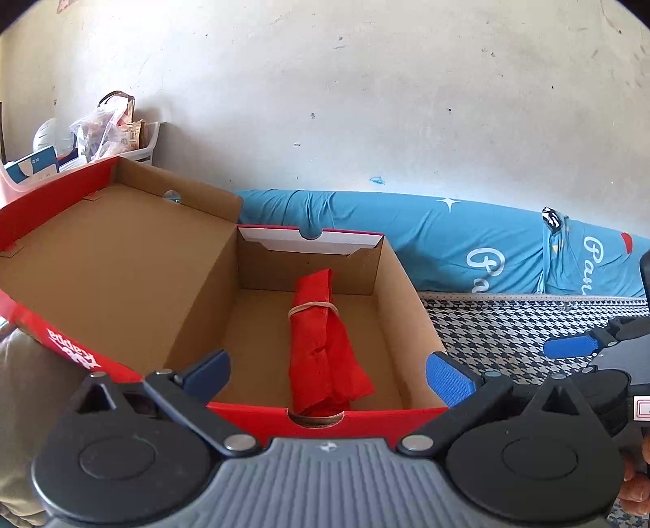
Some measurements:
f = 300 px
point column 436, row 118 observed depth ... 50.4 centimetres.
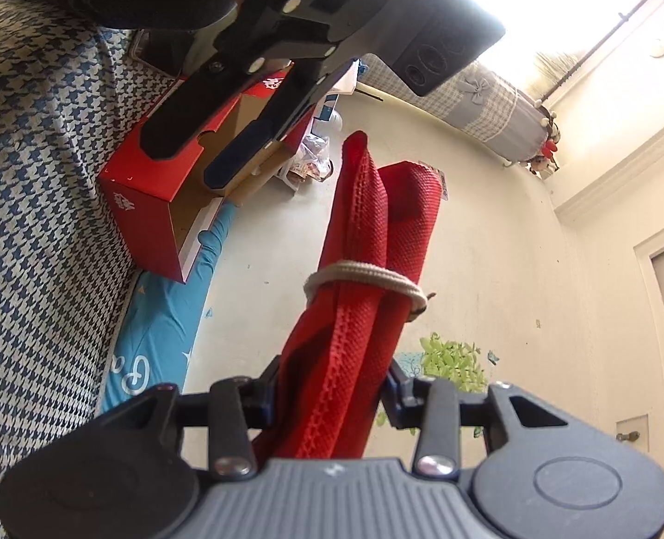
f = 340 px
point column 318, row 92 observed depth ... 16.4 centimetres.
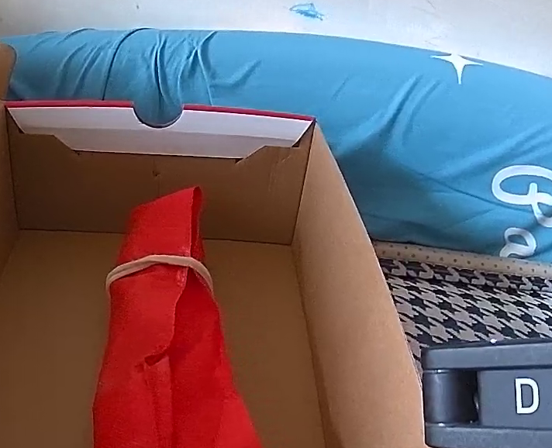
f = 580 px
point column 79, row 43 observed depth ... 47.5 centimetres.
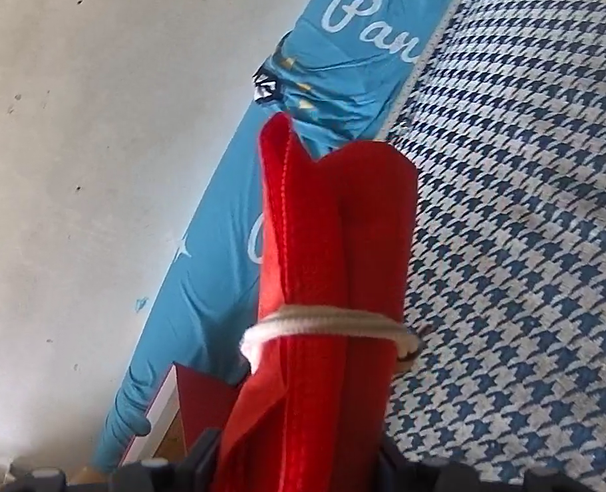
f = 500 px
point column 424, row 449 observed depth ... 33.8 centimetres.
